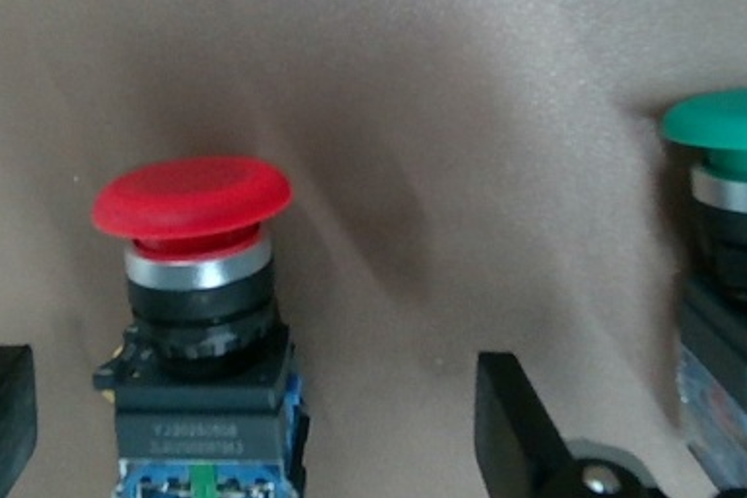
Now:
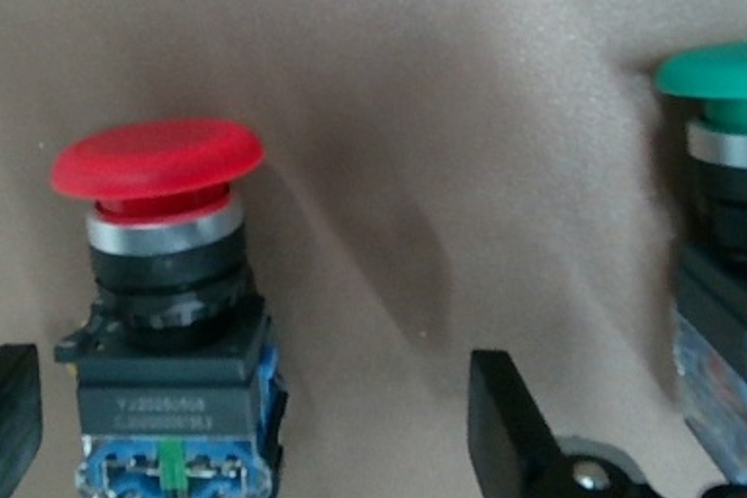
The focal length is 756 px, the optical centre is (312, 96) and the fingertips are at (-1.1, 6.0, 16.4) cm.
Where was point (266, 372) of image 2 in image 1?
[292, 399]
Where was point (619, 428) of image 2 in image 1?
[625, 444]
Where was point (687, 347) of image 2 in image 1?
[690, 376]
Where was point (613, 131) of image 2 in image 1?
[621, 171]
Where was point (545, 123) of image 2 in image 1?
[557, 163]
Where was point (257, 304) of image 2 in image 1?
[283, 333]
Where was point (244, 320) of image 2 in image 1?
[272, 349]
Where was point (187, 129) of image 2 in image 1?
[219, 169]
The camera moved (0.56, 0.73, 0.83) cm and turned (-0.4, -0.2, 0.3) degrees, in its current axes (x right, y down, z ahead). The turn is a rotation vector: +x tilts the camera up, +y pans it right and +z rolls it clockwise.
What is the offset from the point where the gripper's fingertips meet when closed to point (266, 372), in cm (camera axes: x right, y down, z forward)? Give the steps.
In image 1: (292, 399)
Lens distortion: small
Without the rotation = (292, 399) rotated by (0.4, 0.2, -0.3) degrees = (296, 393)
Parallax in x = 296 - 266 = 30 px
Pixels from centre = 296 - 312 = -16 px
Depth = (focal length * move right - pixels from centre * move ahead) / parallax = (756 * 0.56 - (-16) * 0.83) / 30 = (423.36 - (-13.28)) / 30 = 436.64 / 30 = 14.6 cm
Right of the camera = (x - centre x) * depth / focal length = (266 - 312) * 14.6 / 756 = -0.9 cm
Down from the camera = (y - centre y) * depth / focal length = (372 - 96) * 14.6 / 756 = 5.3 cm
From the fingertips = (right, down, depth) - fingertips = (-0.9, 5.3, 14.6) - (-1.1, 6.0, 16.4) = (0.2, -0.7, -1.8) cm
Between the fingers? yes
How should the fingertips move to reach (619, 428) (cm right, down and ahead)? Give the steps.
In image 1: (625, 444)
Lens distortion: small
Without the rotation = (625, 444) rotated by (0.4, 0.2, -0.3) degrees = (629, 436)
Parallax in x = 629 - 619 = 10 px
Pixels from centre = 629 - 312 = 317 px
Depth = (focal length * move right - pixels from centre * move ahead) / parallax = (756 * 0.56 - 317 * 0.83) / 10 = (423.36 - 263.11) / 10 = 160.25 / 10 = 16.0 cm
Right of the camera = (x - centre x) * depth / focal length = (619 - 312) * 16.0 / 756 = 6.5 cm
Down from the camera = (y - centre y) * depth / focal length = (428 - 96) * 16.0 / 756 = 7.0 cm
From the fingertips = (right, down, depth) - fingertips = (6.5, 7.0, 16.0) - (-1.1, 6.0, 16.4) = (7.6, 1.0, -0.4) cm
Between the fingers? no
